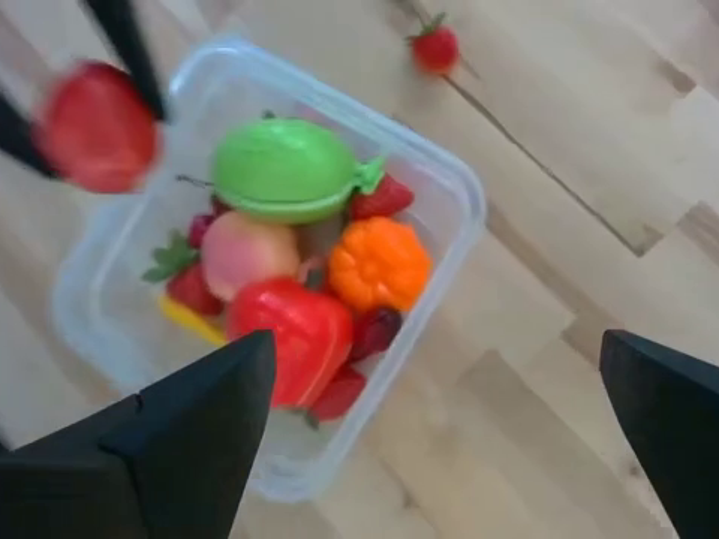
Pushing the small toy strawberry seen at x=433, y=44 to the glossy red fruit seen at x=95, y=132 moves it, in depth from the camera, closer
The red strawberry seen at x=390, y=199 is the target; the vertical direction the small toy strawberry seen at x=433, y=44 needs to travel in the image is down.
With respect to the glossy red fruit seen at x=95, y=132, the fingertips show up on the right side of the frame.
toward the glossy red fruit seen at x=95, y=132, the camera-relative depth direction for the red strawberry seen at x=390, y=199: closer
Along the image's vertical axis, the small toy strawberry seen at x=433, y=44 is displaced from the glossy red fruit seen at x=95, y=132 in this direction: up.
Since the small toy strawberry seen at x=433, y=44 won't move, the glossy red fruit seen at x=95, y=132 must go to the right in the image to meet it.
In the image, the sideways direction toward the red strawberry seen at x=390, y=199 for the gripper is left.
